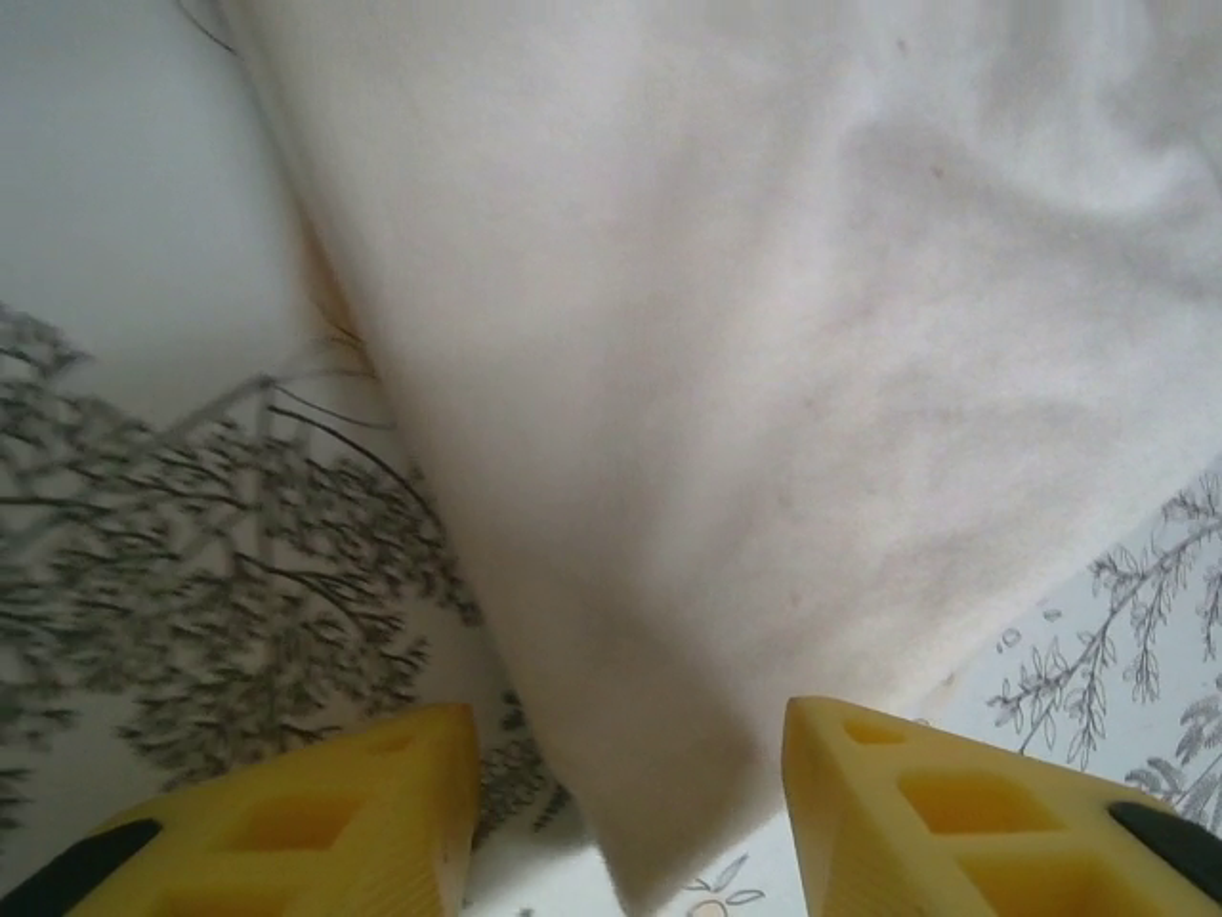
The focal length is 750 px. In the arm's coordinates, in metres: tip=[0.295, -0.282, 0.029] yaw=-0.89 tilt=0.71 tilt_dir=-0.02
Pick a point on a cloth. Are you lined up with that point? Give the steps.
Cloth: at (791, 325)
Going straight down, the gripper lands at: (597, 714)
Offset right in the picture ≈ 0.035 m
Offset up in the picture ≈ 0.057 m
Picture right, in the arm's axes = (cos(yaw), sin(yaw)) = (cos(-0.89), sin(-0.89)) = (0.629, -0.777)
Picture up, in the arm's axes = (-sin(yaw), cos(yaw)) = (0.777, 0.629)
Move = offset right * picture right + offset up * picture up = 0.035 * (0.629, -0.777) + 0.057 * (0.777, 0.629) = (0.066, 0.009) m
Target = tip + move = (0.295, -0.282) + (0.066, 0.009) = (0.361, -0.273) m
Distance to move = sqrt(0.066^2 + 0.009^2) = 0.067 m
Lined up (within 0.02 m)? 0.067 >= 0.02, so no
